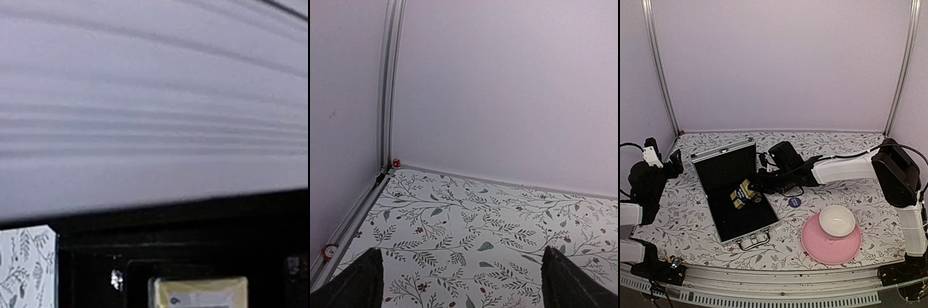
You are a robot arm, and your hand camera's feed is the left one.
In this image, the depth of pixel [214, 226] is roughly 13.6 centimeters.
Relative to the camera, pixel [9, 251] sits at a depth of 38.8 centimeters.
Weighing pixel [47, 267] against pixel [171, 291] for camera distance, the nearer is pixel [171, 291].
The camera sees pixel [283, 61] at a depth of 5.4 centimeters.
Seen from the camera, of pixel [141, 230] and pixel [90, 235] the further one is pixel [90, 235].
